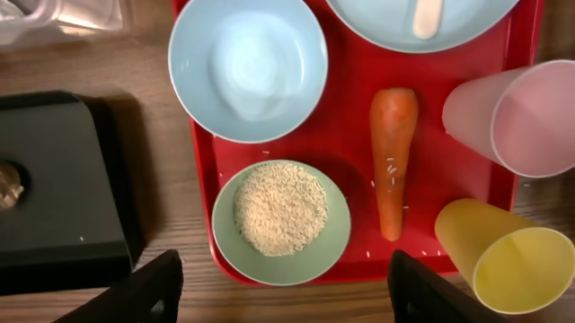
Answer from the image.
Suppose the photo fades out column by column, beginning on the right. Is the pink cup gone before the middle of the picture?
yes
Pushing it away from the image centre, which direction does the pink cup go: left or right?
right
